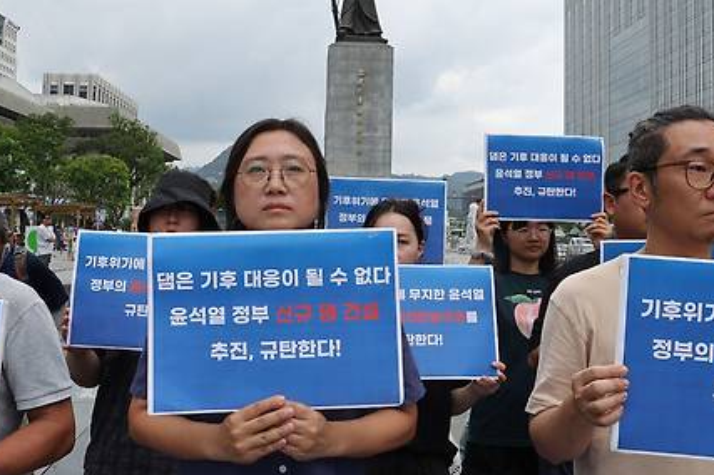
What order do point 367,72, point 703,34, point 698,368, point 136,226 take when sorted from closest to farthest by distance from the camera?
1. point 698,368
2. point 136,226
3. point 367,72
4. point 703,34

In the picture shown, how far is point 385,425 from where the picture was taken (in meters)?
1.95

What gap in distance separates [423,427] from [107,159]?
180 feet

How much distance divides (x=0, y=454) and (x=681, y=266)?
165cm

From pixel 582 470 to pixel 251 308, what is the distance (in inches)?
37.3

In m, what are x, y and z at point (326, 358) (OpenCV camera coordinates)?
(-0.07, 0.28, 1.91)

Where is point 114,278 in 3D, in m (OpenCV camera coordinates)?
(-0.98, 0.17, 3.20)

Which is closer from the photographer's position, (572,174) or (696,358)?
(696,358)

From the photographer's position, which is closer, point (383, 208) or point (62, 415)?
point (62, 415)

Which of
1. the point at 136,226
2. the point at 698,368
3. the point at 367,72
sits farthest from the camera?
the point at 367,72

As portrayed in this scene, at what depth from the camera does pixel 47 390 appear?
6.67ft

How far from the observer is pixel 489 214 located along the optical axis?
4.67 meters

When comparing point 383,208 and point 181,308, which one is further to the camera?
point 383,208

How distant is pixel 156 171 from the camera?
2505 inches

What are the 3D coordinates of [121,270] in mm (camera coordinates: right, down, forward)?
(-956, 132, 3213)

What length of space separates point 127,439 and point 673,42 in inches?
3358

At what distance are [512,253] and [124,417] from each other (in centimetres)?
227

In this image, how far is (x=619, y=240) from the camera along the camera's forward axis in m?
3.63

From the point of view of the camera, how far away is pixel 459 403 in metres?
3.24

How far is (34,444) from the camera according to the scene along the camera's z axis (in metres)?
2.00

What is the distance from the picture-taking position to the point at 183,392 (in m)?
1.87

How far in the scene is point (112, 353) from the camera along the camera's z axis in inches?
124

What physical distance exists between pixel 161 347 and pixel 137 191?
6372 centimetres
